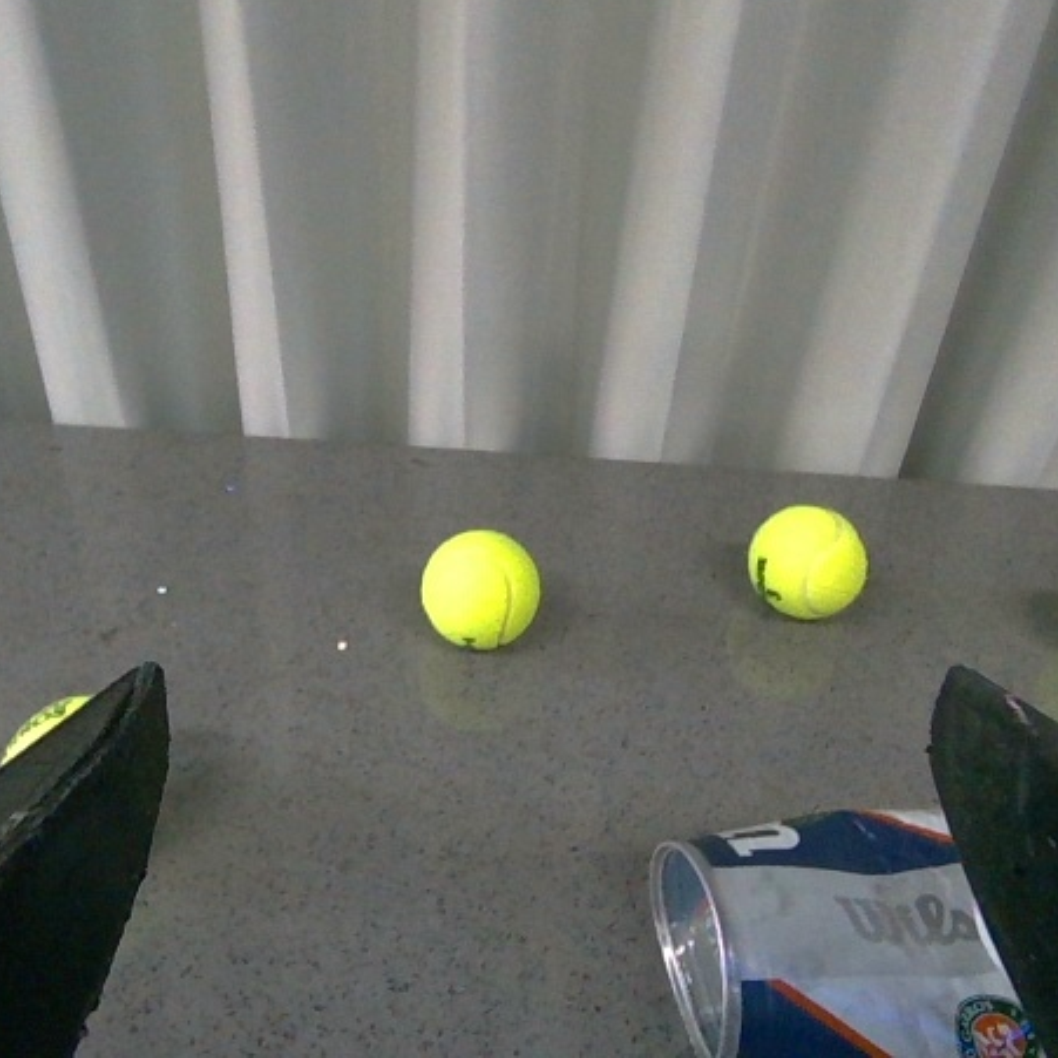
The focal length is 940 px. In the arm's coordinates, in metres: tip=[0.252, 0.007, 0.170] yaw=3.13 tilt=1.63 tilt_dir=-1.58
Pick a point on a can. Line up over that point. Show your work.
Can: pixel (824, 934)
Where the gripper would land: below the picture
Gap right in the picture ≈ 0.110 m
Gap up in the picture ≈ 0.117 m
Picture right, in the arm's axes = (cos(yaw), sin(yaw)) = (cos(3.13), sin(3.13)) = (-1.000, 0.012)
Picture up, in the arm's axes = (-sin(yaw), cos(yaw)) = (-0.012, -1.000)
Move = gap right * picture right + gap up * picture up = 0.110 * (-1.000, 0.012) + 0.117 * (-0.012, -1.000) = (-0.111, -0.116) m
Goal = tip + move = (0.252, 0.007) + (-0.111, -0.116) = (0.141, -0.109) m
Distance to move = sqrt((-0.111)^2 + (-0.116)^2) = 0.161 m
Lined up before the move (within 0.02 m)? 0.161 >= 0.02, so no
